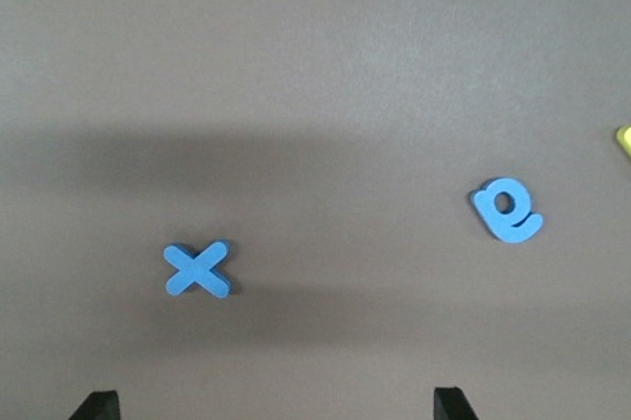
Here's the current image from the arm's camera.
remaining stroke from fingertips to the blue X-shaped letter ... 10.2 cm
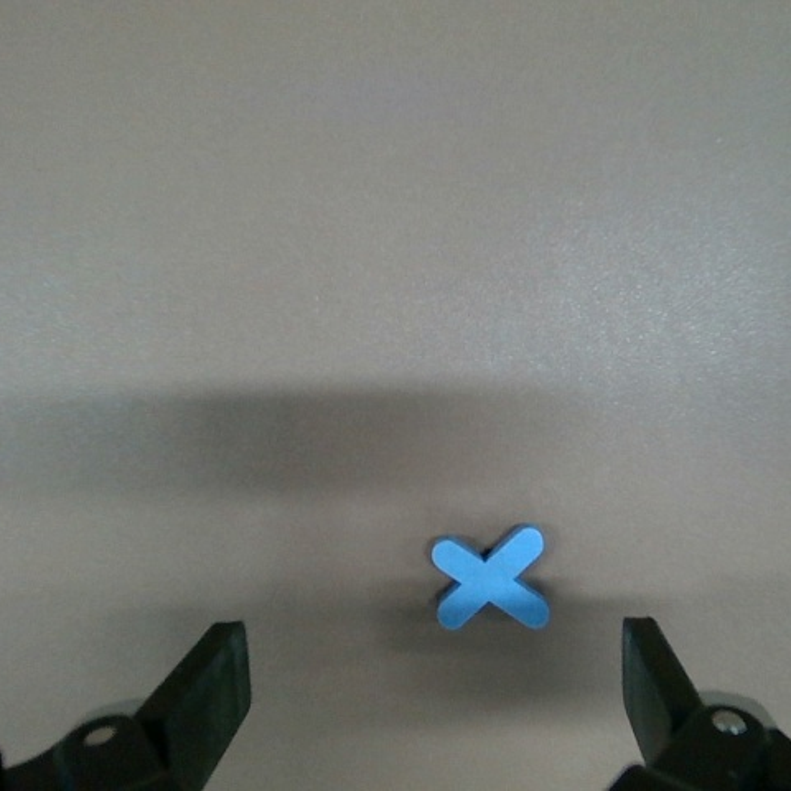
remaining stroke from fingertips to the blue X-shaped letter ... 1.6 cm
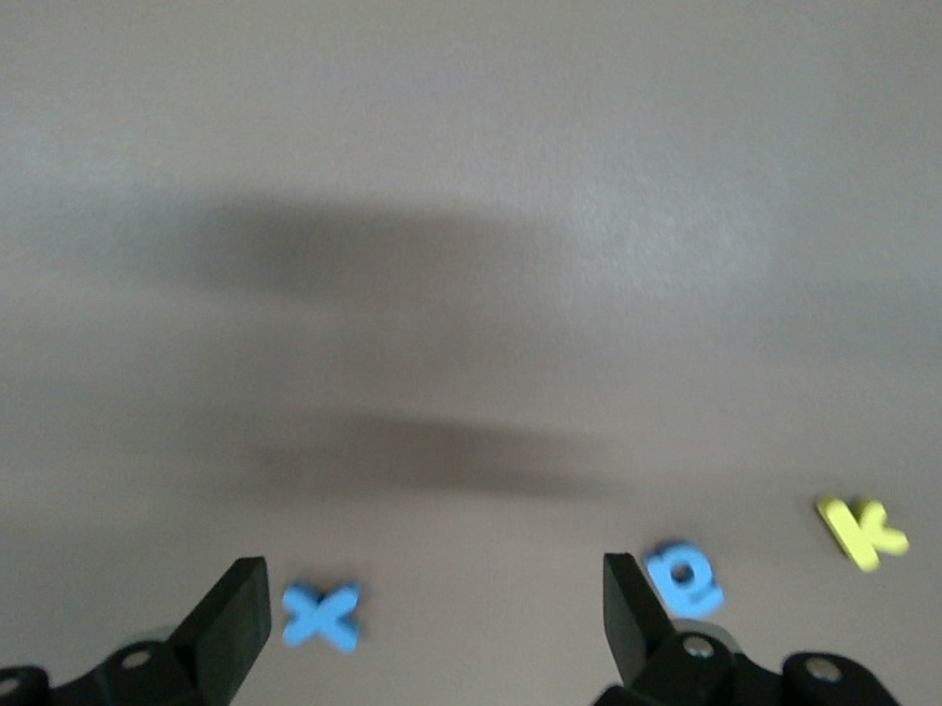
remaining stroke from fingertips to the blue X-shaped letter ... 6.8 cm
